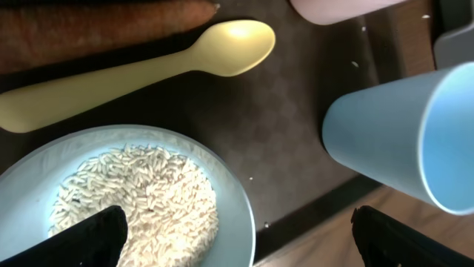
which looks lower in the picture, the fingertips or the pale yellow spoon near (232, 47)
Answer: the fingertips
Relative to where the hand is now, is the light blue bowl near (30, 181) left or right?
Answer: left
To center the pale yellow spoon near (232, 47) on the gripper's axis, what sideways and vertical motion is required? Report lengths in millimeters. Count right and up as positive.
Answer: (-3, 54)
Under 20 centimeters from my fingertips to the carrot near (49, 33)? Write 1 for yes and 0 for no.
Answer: 1
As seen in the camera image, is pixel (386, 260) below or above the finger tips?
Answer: below
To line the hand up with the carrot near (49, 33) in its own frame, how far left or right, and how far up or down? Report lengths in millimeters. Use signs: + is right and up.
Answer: (-87, 65)
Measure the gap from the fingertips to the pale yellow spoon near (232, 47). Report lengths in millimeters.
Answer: 105
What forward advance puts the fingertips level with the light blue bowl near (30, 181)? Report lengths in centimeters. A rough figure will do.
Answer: 1
